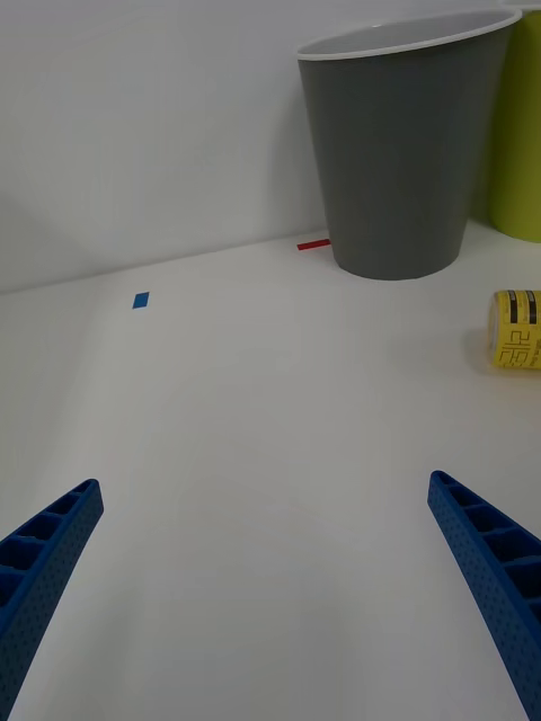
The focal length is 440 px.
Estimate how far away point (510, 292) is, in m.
0.360
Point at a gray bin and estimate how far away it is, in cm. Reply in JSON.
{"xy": [396, 159], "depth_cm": 41.6}
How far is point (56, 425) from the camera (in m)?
0.422
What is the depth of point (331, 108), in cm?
41.0
